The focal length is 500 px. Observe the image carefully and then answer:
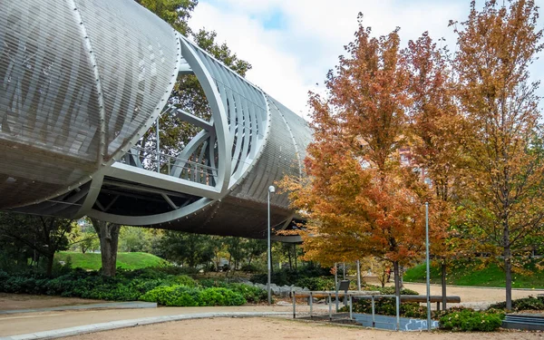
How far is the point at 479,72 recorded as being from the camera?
17.2 metres

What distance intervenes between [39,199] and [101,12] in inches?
266

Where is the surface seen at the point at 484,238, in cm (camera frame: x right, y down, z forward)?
(734, 238, 1744)

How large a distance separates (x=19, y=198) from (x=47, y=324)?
698cm

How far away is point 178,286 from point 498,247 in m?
11.6

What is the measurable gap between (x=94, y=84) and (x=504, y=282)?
29091 millimetres

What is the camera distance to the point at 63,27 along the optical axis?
1486cm

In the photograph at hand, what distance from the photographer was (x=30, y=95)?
47.0 feet

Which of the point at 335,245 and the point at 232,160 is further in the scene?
the point at 232,160

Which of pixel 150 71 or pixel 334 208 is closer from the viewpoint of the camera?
pixel 334 208

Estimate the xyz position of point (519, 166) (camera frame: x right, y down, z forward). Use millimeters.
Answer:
(7959, -116, 16203)

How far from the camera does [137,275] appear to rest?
80.3 ft

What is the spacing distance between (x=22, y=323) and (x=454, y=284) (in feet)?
100

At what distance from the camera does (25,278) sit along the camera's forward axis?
2236 centimetres

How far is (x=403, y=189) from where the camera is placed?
14984 mm

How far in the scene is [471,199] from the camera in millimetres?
16844

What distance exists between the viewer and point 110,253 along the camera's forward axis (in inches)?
1054

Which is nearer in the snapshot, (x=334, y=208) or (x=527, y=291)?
(x=334, y=208)

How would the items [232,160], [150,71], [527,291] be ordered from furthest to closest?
[527,291] > [232,160] > [150,71]

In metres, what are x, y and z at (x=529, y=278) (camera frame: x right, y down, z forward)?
(16.40, 6.92, 32.09)

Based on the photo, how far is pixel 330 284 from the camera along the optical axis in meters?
29.2

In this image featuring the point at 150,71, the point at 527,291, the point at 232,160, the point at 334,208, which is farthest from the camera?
the point at 527,291

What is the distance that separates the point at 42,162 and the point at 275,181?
13.1 meters
